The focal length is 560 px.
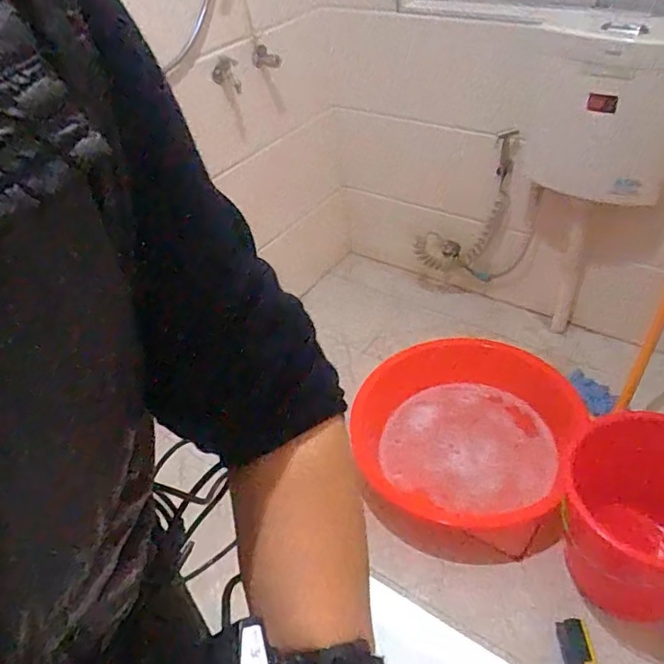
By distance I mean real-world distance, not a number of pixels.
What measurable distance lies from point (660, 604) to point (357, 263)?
147.9 centimetres

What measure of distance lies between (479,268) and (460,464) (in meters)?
0.718

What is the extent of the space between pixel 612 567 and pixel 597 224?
2.869 feet

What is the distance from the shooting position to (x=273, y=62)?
1.468m

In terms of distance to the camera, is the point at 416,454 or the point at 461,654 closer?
the point at 461,654

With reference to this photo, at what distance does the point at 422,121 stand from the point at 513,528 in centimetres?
118.7

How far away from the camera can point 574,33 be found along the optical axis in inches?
46.94

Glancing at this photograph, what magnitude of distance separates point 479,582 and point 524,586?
0.329 feet

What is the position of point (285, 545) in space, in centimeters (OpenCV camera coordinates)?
(-2.7, 12.5, 32.7)

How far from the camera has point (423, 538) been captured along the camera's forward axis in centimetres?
135.4

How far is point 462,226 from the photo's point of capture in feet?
5.938

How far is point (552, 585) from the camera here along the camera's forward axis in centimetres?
118.2

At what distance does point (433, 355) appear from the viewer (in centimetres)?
158.7

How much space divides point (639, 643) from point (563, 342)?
3.120 feet

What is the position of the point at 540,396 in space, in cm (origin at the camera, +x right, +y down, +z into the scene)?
(57.4, 17.6, 148.3)

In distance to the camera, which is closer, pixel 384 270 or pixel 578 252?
pixel 578 252

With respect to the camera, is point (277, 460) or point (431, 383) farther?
point (431, 383)

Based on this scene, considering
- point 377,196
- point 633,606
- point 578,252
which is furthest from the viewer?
point 377,196

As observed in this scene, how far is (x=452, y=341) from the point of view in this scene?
1.567 meters

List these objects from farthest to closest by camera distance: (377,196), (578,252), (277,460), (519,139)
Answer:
1. (377,196)
2. (578,252)
3. (519,139)
4. (277,460)

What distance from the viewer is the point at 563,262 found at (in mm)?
1639

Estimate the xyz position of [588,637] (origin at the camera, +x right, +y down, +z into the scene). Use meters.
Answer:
(0.516, 0.615, 1.076)

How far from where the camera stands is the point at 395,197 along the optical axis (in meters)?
1.924
